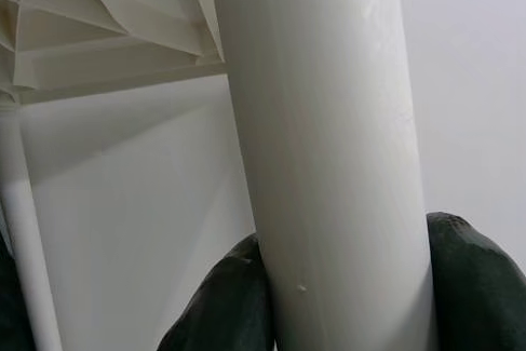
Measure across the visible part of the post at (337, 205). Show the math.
True size ~ 3.0 cm
Edges: (255, 217), (421, 193)
Size in pixels = sqrt((421 - 255)**2 + (217 - 193)**2) = 168 px
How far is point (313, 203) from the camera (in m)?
0.070
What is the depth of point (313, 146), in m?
0.069
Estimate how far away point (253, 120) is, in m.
0.074
